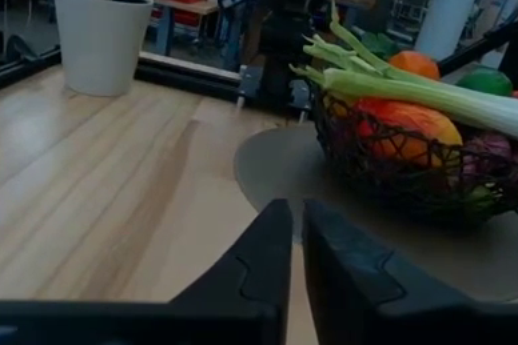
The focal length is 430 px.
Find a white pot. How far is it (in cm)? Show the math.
Location: (102, 24)
Endpoints: (104, 0), (104, 95)
Size in the image = 95 - 0 = 95 px
Physical size ≈ 13.3 cm
Depth = focal length × physical size / size in the image = 430 × 13.3 / 95 = 60.2 cm
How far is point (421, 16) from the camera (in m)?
4.971
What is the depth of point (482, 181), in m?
0.431
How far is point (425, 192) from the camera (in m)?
0.447
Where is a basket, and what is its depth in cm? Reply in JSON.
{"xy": [439, 189], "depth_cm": 44.1}
